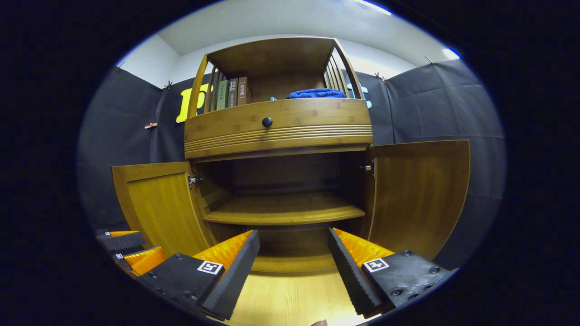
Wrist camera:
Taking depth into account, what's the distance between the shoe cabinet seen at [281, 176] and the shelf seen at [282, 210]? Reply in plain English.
Somewhere around 303 millimetres.
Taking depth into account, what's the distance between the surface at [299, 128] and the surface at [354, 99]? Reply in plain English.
Somewhere around 193 millimetres.
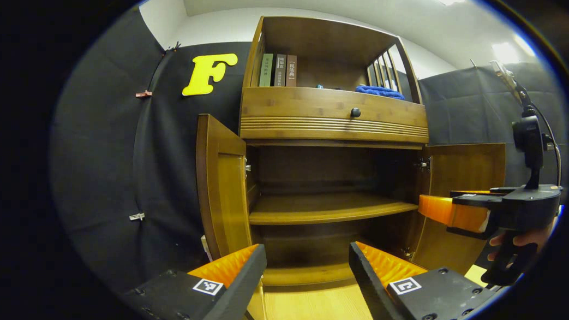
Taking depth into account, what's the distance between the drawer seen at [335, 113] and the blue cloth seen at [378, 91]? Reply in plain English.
Somewhere around 254 millimetres.
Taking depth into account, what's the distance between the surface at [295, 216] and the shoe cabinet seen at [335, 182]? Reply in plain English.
Somewhere around 397 millimetres.
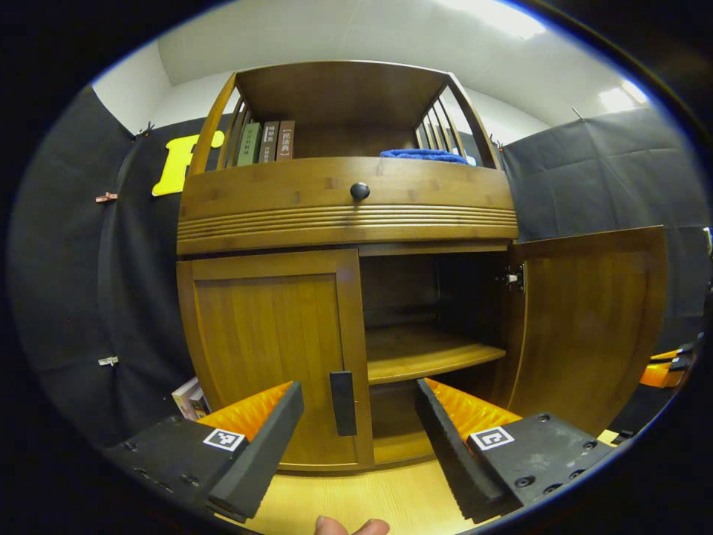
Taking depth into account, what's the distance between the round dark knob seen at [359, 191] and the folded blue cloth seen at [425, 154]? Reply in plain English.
Somewhere around 239 millimetres.
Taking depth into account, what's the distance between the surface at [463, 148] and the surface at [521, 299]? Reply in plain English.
Somewhere around 426 millimetres.
